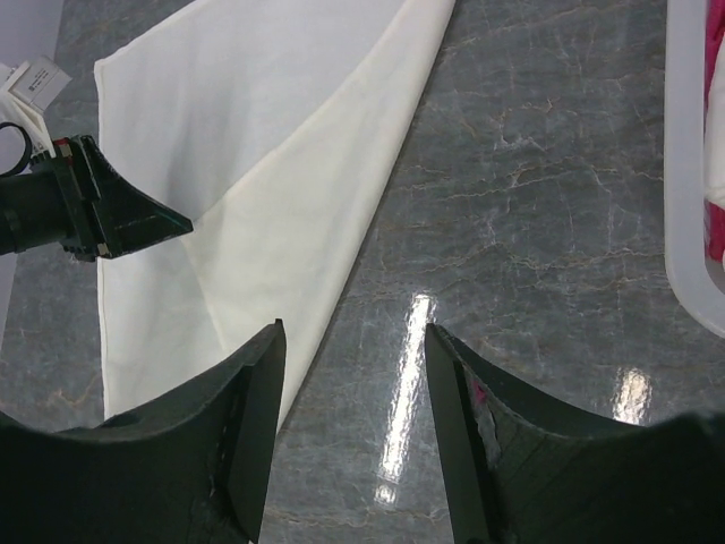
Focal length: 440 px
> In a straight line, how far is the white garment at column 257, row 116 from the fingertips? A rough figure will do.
0.35 metres
